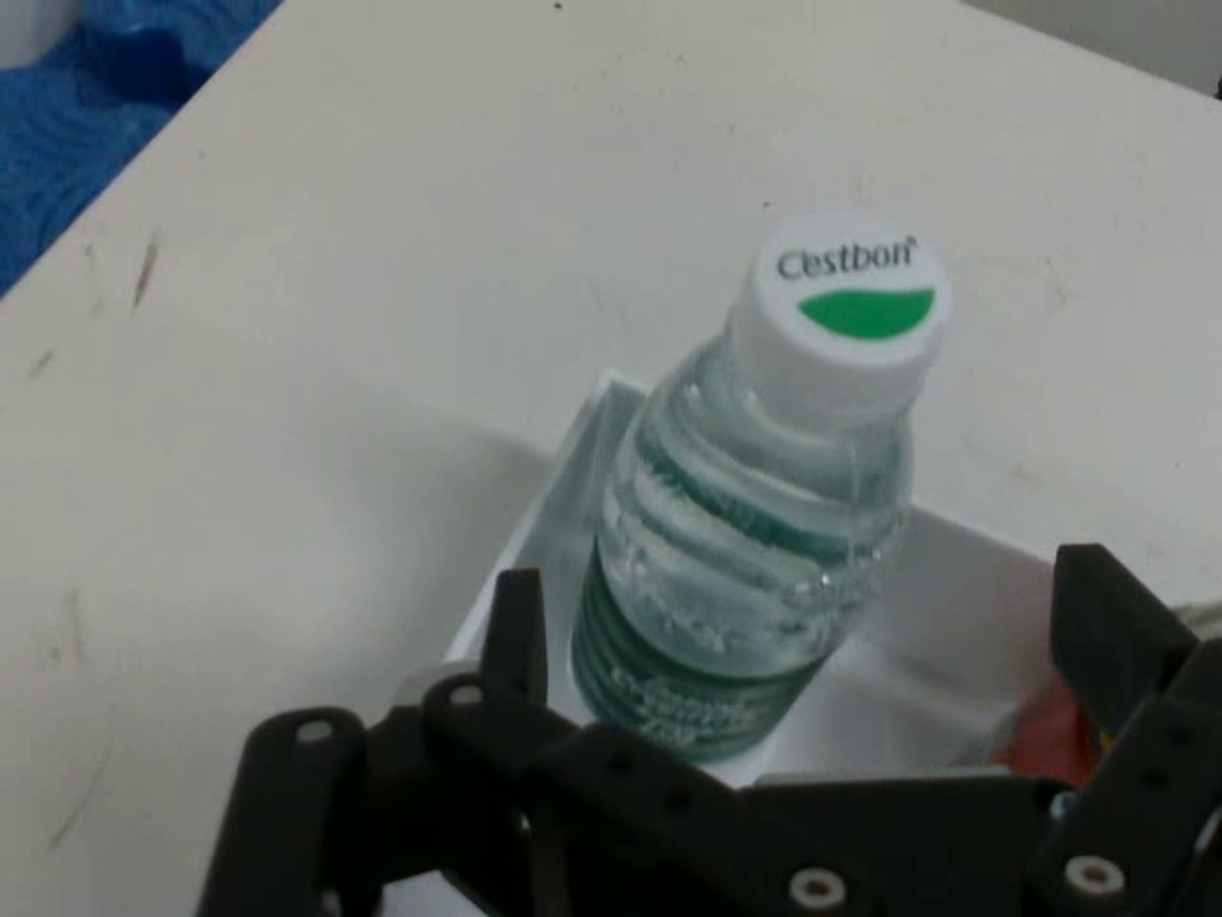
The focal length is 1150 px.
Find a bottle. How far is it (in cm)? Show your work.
Location: (755, 535)
Opposite edges: (619, 442), (902, 528)
Size in the image = sqrt((902 - 619)^2 + (528 - 442)^2) = 296 px
Actual size: about 5.6 cm
Distance = focal length * actual size / size in the image = 1150 * 5.6 / 296 = 21.8 cm
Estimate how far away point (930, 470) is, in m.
0.385
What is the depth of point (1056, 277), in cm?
43.5
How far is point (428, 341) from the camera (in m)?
0.389
